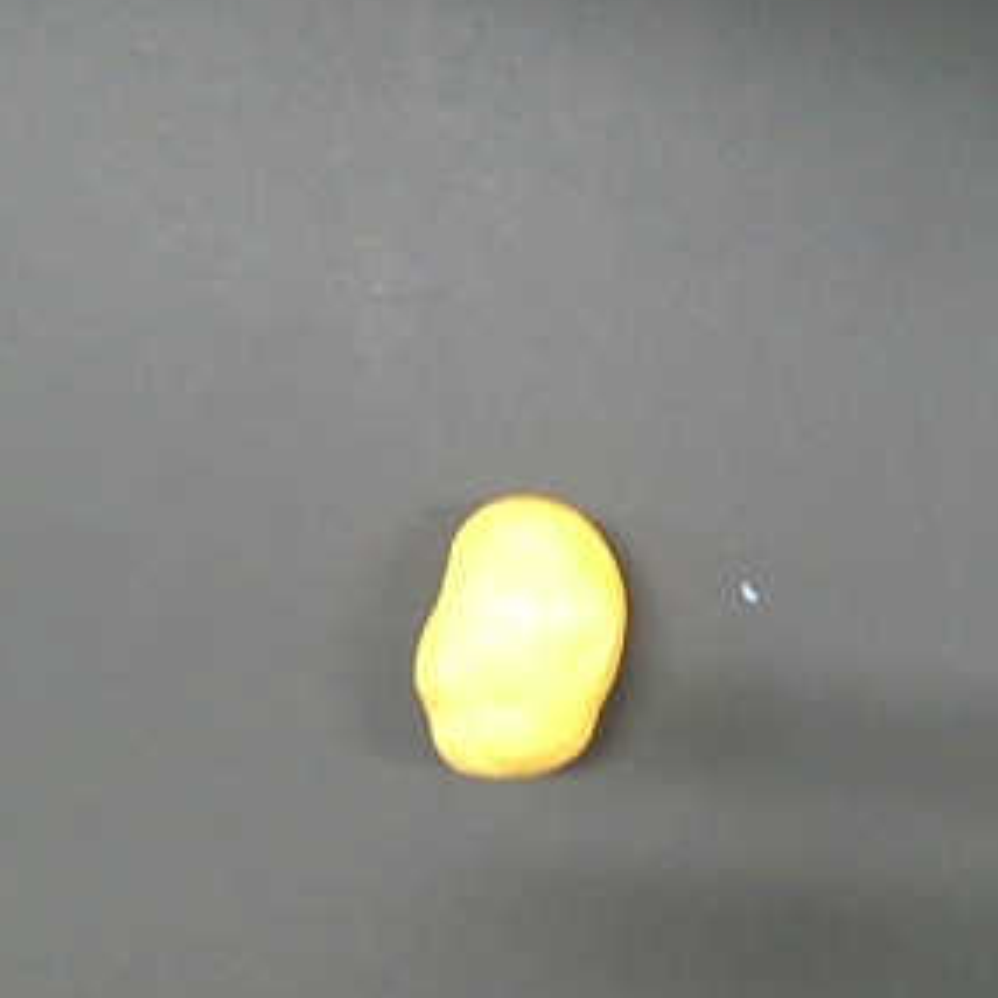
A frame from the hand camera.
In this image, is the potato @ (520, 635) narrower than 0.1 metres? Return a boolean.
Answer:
True
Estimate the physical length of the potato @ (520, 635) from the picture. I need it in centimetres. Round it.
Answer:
close to 9 centimetres
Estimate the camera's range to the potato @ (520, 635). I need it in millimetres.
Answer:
Close to 429 millimetres.
